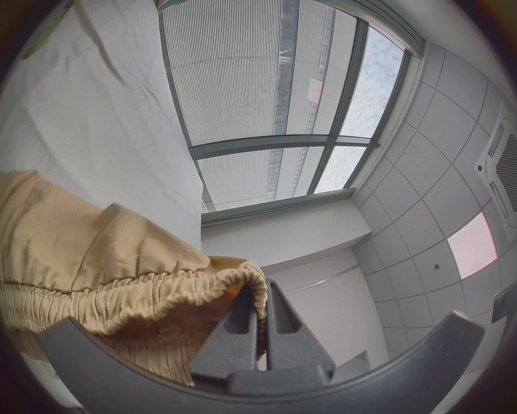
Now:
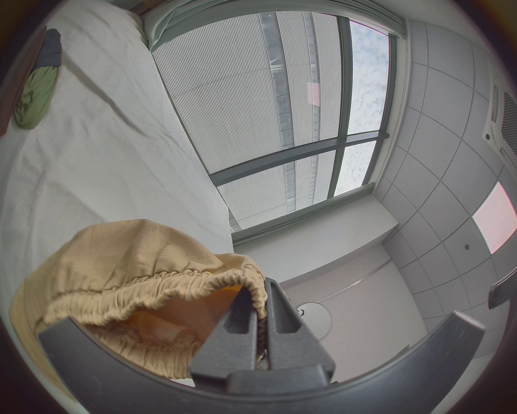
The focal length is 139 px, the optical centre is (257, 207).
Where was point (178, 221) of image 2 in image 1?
[138, 181]
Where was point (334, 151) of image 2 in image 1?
[322, 148]
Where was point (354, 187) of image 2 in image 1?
[334, 189]
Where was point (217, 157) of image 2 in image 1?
[203, 131]
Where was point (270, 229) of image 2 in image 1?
[244, 215]
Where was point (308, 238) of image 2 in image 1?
[281, 230]
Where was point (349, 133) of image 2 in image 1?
[341, 134]
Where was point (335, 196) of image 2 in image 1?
[315, 193]
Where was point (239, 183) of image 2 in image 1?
[219, 161]
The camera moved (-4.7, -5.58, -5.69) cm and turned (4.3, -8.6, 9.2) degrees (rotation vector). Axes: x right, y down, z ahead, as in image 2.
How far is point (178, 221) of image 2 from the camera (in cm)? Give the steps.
In image 1: (138, 181)
Lens distortion: too large to triangulate
Depth by eye ≈ 53.8 cm
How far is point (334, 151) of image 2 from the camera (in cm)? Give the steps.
In image 1: (322, 148)
Lens distortion: too large to triangulate
Depth by eye ≈ 154.9 cm
